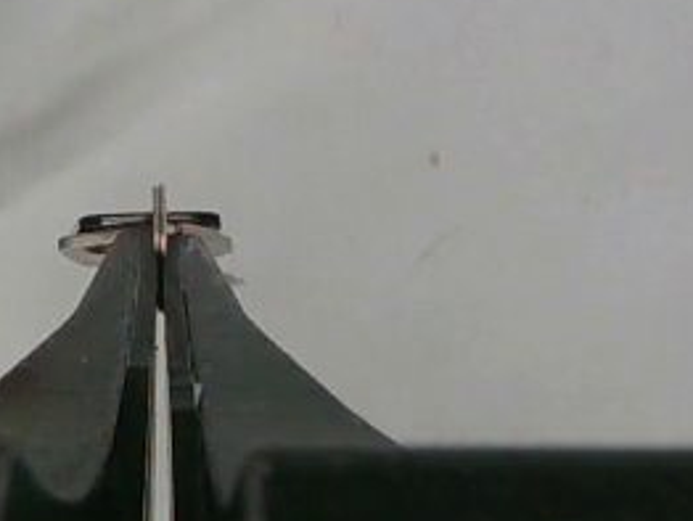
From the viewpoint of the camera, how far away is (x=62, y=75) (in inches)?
15.78

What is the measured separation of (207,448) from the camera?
7.6cm

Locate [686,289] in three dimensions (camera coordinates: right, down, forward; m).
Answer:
(0.123, 0.009, 0.408)

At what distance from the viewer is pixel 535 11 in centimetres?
43.9

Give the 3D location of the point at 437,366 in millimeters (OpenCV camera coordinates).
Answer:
(31, 37, 386)

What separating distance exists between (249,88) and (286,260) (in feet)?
0.241

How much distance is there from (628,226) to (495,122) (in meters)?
0.062

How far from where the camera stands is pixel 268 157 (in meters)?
0.403

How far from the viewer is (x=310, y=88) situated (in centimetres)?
41.5

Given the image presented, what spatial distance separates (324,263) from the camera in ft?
1.286

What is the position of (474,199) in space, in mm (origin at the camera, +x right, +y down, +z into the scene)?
(48, -24, 408)

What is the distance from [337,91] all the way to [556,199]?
9.4 cm

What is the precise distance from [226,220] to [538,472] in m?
0.359

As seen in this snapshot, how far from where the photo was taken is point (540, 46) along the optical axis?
434mm

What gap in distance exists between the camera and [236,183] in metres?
0.397

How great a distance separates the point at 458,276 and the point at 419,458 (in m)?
0.363

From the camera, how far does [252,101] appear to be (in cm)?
41.0

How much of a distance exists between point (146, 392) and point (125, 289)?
2.7cm
